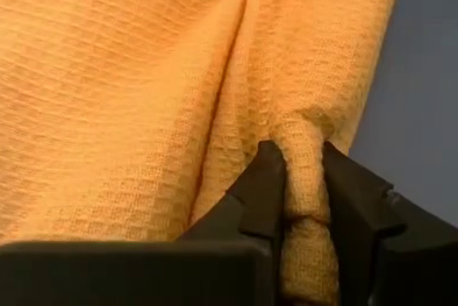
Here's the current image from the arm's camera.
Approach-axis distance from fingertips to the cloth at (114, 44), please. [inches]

0.8

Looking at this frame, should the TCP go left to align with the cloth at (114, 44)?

Yes.

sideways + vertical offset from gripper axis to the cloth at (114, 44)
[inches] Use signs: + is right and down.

-2.2, -1.2

